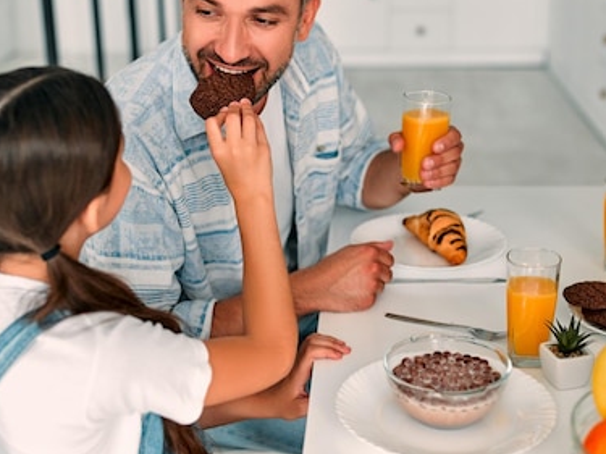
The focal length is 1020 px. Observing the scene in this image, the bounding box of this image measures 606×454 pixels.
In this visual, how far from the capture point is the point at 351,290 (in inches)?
55.2

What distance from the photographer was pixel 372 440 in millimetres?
1059

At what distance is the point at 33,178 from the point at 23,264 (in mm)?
121

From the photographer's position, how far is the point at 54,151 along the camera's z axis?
1023 millimetres

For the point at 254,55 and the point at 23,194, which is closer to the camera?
the point at 23,194

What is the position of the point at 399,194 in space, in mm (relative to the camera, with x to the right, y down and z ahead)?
(171, -57, 1787)

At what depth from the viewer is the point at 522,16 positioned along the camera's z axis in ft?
19.9

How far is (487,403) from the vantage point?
108 cm

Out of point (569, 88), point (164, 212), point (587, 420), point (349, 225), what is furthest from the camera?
point (569, 88)

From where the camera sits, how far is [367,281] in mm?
1399

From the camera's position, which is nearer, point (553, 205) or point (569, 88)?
point (553, 205)

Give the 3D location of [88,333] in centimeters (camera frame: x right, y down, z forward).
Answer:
(-22, 11, 105)

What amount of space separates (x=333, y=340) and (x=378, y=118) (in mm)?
3883

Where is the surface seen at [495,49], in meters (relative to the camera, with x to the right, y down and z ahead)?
(1.18, -1.09, 6.16)

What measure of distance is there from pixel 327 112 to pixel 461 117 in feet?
11.2

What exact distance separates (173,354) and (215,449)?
76 cm

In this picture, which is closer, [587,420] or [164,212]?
[587,420]

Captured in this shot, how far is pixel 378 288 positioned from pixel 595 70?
3729mm

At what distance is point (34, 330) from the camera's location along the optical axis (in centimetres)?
105

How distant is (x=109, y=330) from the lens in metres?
1.06

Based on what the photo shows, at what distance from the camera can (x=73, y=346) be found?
41.0 inches

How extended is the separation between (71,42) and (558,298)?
10.6 ft

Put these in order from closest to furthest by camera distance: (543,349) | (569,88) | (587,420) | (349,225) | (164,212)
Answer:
(587,420) → (543,349) → (164,212) → (349,225) → (569,88)
